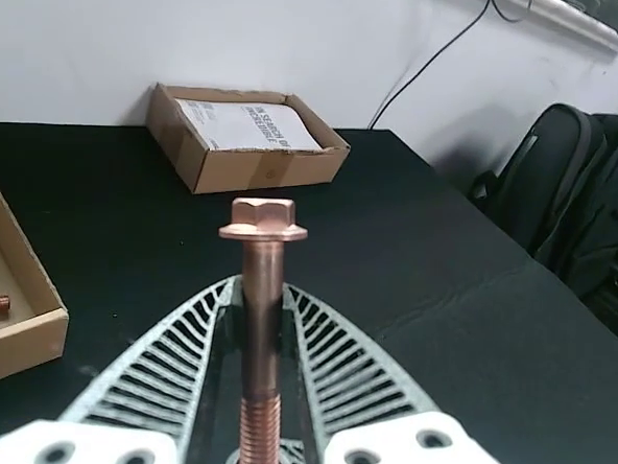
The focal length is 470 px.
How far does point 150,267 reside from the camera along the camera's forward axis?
34.1cm

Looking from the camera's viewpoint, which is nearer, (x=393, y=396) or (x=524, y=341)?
(x=393, y=396)

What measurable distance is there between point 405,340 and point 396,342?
0.53 inches

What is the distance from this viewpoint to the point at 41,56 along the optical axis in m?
0.386

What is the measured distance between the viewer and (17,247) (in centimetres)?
27.6

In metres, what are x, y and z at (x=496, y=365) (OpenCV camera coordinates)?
(0.180, 0.128, 0.468)

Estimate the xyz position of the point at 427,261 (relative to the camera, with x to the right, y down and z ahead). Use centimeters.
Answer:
(13.5, 3.4, 54.6)

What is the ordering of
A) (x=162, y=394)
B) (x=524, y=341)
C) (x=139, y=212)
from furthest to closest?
(x=524, y=341), (x=139, y=212), (x=162, y=394)

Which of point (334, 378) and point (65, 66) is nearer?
point (334, 378)

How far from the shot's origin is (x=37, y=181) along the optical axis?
349mm

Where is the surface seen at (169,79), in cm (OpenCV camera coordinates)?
(-14.1, -15.4, 47.4)

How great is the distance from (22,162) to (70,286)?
124mm

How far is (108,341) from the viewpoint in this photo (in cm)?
28.5

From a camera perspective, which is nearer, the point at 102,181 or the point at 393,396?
the point at 393,396

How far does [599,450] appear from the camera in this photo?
1.483 feet

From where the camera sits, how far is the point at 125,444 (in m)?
0.069

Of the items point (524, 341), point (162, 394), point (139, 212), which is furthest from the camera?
point (524, 341)

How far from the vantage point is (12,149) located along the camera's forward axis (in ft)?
1.182

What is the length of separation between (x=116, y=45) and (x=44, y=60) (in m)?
0.061

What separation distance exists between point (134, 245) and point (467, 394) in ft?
0.993

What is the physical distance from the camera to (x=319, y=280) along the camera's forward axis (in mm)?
430

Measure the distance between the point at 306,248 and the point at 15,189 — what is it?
0.798ft

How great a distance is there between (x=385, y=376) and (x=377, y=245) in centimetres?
43.7
